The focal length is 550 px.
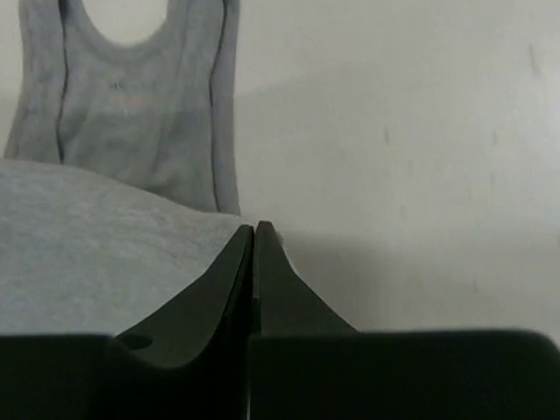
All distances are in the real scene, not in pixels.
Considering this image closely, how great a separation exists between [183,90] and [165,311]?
0.884 ft

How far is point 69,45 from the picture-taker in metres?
0.388

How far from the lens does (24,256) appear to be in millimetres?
356

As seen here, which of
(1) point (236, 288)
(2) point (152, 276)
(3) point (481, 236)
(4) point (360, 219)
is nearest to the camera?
(1) point (236, 288)

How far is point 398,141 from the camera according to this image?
0.278 metres

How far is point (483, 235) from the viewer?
261 mm

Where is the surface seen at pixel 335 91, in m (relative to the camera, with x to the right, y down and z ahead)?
(0.030, -0.064, 0.293)

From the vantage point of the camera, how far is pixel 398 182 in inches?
10.98

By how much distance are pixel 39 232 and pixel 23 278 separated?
34 mm

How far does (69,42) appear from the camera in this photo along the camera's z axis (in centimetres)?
38.8

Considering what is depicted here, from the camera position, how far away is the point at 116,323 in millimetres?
344

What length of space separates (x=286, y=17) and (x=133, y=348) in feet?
0.875

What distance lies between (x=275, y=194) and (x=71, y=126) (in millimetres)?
172

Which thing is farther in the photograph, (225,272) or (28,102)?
(28,102)

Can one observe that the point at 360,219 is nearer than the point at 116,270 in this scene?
Yes

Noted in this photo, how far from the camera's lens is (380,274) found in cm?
28.5

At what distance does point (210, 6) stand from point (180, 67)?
0.139 feet

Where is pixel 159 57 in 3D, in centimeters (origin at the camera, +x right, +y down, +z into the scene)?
(-7.8, -9.9, 34.8)

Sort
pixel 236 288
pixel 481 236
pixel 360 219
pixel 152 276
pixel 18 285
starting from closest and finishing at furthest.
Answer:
pixel 236 288 < pixel 481 236 < pixel 360 219 < pixel 152 276 < pixel 18 285

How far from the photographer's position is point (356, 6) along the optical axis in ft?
0.937

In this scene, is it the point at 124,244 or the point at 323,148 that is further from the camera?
the point at 124,244

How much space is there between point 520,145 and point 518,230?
39mm

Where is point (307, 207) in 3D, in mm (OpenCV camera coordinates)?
(15, -2, 303)
